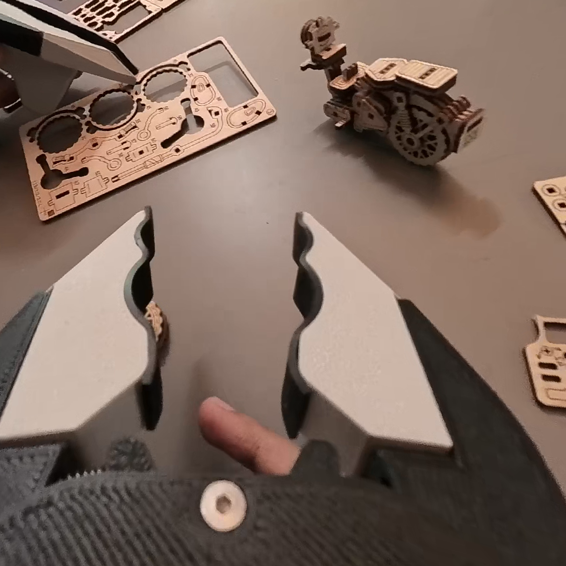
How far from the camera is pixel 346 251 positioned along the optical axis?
0.367 ft

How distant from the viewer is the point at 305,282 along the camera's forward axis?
0.108 metres

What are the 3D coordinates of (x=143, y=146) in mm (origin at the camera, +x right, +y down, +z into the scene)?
(-94, -93, 234)

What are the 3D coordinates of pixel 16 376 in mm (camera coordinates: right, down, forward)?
(-51, 17, 66)

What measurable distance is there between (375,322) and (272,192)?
139 millimetres

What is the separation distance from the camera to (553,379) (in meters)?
0.162

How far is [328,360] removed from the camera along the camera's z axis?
0.260 ft

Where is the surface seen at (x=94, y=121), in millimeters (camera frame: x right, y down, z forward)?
(-138, -119, 246)

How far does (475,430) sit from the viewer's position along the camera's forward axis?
72mm

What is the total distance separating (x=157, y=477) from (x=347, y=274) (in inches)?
2.63

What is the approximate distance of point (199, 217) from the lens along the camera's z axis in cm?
20.8

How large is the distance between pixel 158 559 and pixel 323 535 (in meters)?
0.021

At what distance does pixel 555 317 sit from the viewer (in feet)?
0.572

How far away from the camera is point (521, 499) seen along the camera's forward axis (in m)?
0.064

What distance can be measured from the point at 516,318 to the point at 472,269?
2.6cm

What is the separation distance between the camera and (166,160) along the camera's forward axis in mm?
227
